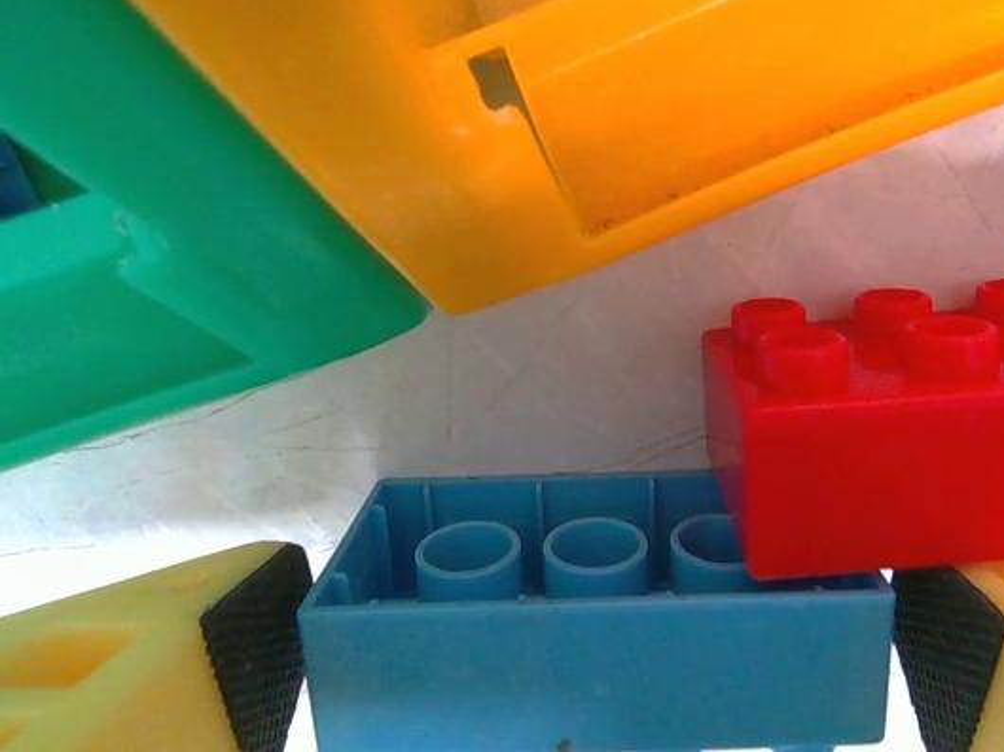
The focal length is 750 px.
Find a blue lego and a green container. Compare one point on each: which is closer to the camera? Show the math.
Blue lego: at (512, 614), depth ≈ 7.7 cm
Green container: at (179, 277), depth ≈ 5.6 cm
Comparison: 5.6 < 7.7
Closer to the camera: green container
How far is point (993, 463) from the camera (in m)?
0.074
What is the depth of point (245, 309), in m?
0.061
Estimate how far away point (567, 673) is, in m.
0.078
